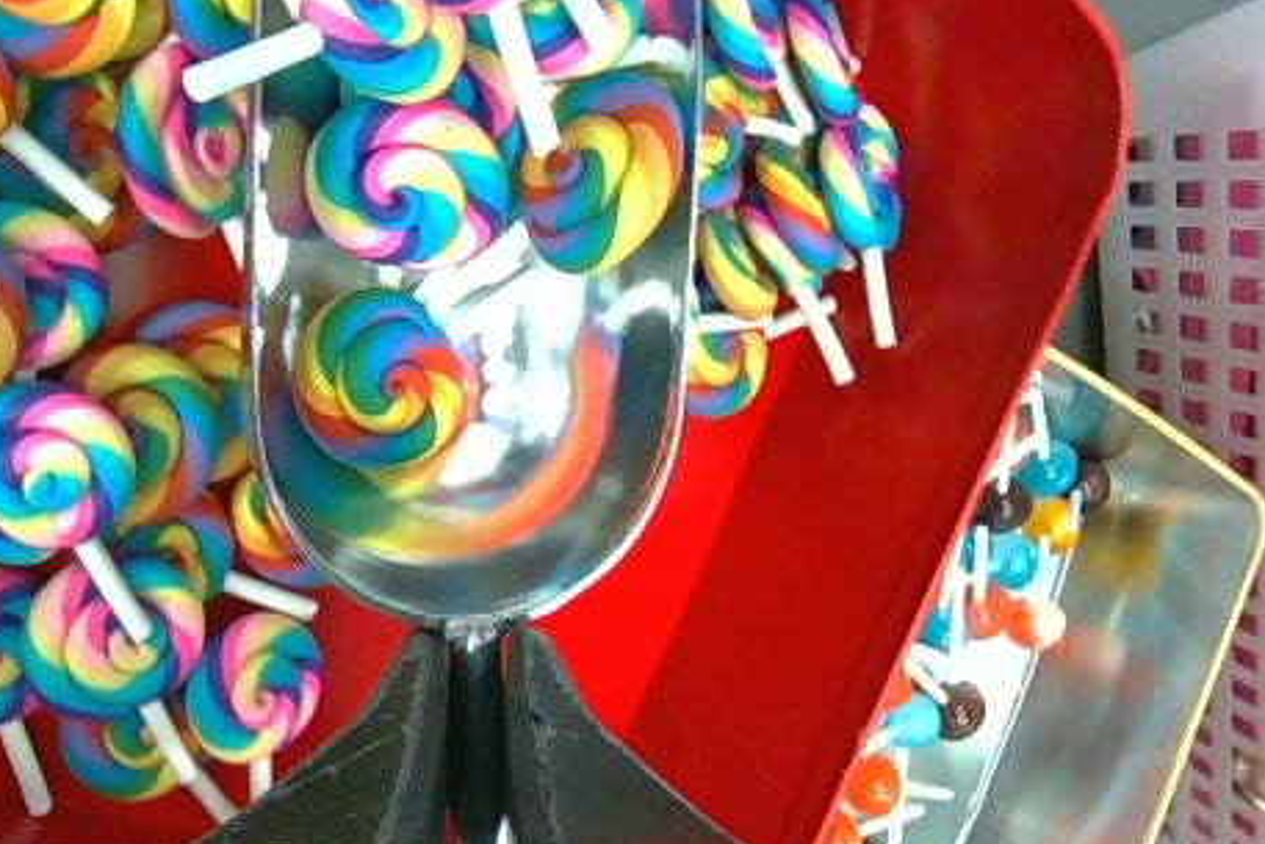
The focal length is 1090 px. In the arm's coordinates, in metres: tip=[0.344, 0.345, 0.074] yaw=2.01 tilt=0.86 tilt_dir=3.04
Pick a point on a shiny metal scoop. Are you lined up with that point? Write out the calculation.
Shiny metal scoop: at (546, 488)
Spot straight below the gripper: (335, 582)
Error right in the picture ≈ 0.004 m
Error up in the picture ≈ 0.025 m
Picture right, in the arm's axes = (cos(yaw), sin(yaw)) = (cos(2.01), sin(2.01)) = (-0.425, 0.905)
Picture up, in the arm's axes = (-sin(yaw), cos(yaw)) = (-0.905, -0.425)
Move = error right * picture right + error up * picture up = 0.004 * (-0.425, 0.905) + 0.025 * (-0.905, -0.425) = (-0.024, -0.007) m
Target = tip + move = (0.344, 0.345) + (-0.024, -0.007) = (0.320, 0.338) m
Length of the move = sqrt((-0.024)^2 + (-0.007)^2) = 0.025 m
Lined up (within 0.02 m)? 0.025 >= 0.02, so no
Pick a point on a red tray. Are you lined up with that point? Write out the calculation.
Red tray: at (743, 640)
Spot straight below the gripper: (335, 582)
Error right in the picture ≈ 0.076 m
Error up in the picture ≈ -0.015 m
Picture right, in the arm's axes = (cos(yaw), sin(yaw)) = (cos(2.01), sin(2.01)) = (-0.425, 0.905)
Picture up, in the arm's axes = (-sin(yaw), cos(yaw)) = (-0.905, -0.425)
Move = error right * picture right + error up * picture up = 0.076 * (-0.425, 0.905) + (-0.015) * (-0.905, -0.425) = (-0.019, 0.075) m
Target = tip + move = (0.344, 0.345) + (-0.019, 0.075) = (0.325, 0.420) m
Length of the move = sqrt((-0.019)^2 + 0.075^2) = 0.077 m
Lined up (within 0.02 m)? 0.077 >= 0.02, so no
